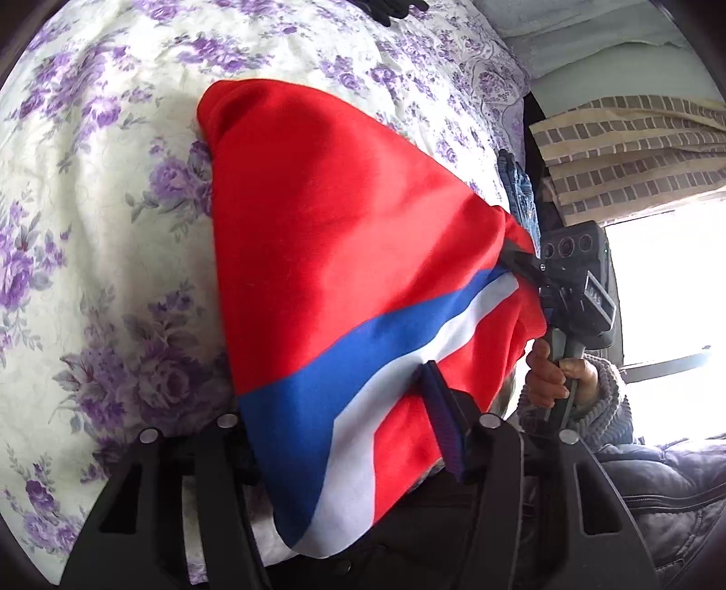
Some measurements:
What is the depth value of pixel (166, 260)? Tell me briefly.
The depth of pixel (166, 260) is 9.3 centimetres.
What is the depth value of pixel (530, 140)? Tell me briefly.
The depth of pixel (530, 140) is 61.1 centimetres.
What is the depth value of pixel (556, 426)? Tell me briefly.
The depth of pixel (556, 426) is 21.8 centimetres.
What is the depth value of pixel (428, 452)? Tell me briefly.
The depth of pixel (428, 452) is 12.0 centimetres.
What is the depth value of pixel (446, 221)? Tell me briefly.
The depth of pixel (446, 221) is 15.0 centimetres.
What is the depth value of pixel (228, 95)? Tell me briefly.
The depth of pixel (228, 95) is 8.7 centimetres.
